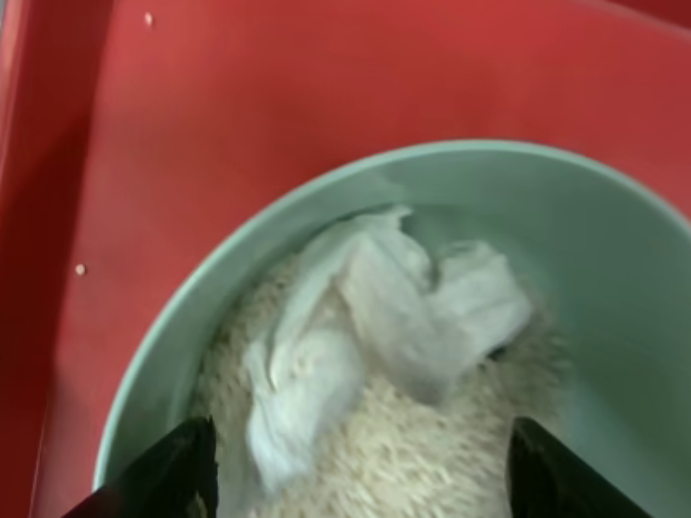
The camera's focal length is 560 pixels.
### Please verify whether the lens is less than 170mm from point (332,164).
yes

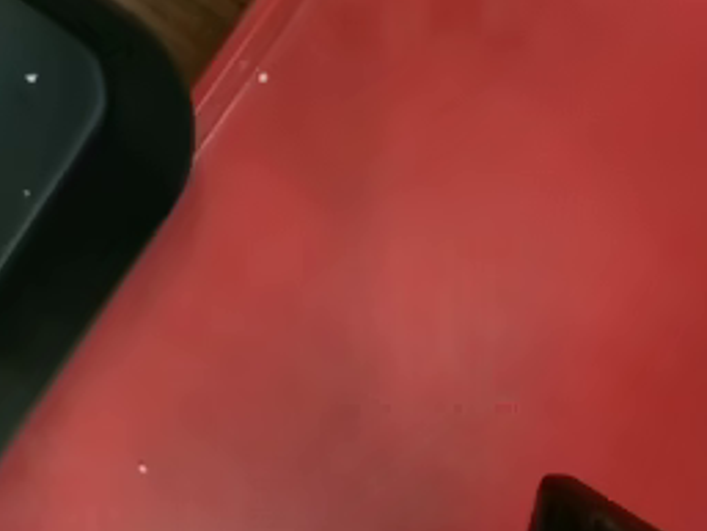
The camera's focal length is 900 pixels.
### Please verify whether the lens is less than 100mm from point (579,130).
no

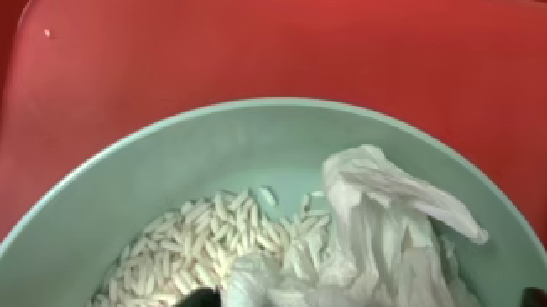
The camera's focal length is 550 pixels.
### Please verify whether the lens is less than 90mm from point (482,71).
no

